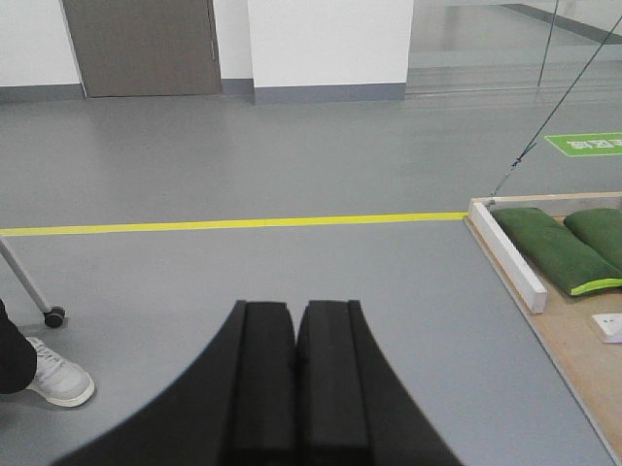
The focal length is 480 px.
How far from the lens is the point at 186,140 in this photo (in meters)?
2.576

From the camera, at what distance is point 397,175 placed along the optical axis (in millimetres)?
2146

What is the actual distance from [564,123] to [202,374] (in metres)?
2.923

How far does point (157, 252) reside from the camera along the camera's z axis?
1.688 meters

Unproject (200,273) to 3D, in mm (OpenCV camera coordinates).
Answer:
(-322, 203, 1578)

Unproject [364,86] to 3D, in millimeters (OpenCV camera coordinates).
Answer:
(411, -777, 2986)

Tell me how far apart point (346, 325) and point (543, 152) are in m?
2.498

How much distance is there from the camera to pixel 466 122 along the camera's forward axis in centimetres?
264.4

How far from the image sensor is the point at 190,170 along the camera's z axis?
7.418ft

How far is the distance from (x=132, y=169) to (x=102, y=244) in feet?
2.090

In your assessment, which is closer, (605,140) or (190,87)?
(605,140)

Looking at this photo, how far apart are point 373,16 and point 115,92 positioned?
1.758 m

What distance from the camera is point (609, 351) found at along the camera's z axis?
4.004ft

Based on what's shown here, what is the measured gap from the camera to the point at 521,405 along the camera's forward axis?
1115 millimetres

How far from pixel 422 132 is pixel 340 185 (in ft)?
2.439

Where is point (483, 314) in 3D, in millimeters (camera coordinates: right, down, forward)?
(525, 292, 1371)

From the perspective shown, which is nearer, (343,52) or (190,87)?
(343,52)

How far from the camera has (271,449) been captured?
0.081 m

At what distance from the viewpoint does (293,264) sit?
160.1 cm

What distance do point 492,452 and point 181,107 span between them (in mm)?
2609

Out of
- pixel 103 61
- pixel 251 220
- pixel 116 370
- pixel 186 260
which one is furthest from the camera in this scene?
pixel 103 61

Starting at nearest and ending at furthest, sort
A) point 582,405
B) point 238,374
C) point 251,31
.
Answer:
point 238,374, point 582,405, point 251,31

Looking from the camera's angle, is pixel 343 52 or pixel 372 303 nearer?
pixel 372 303
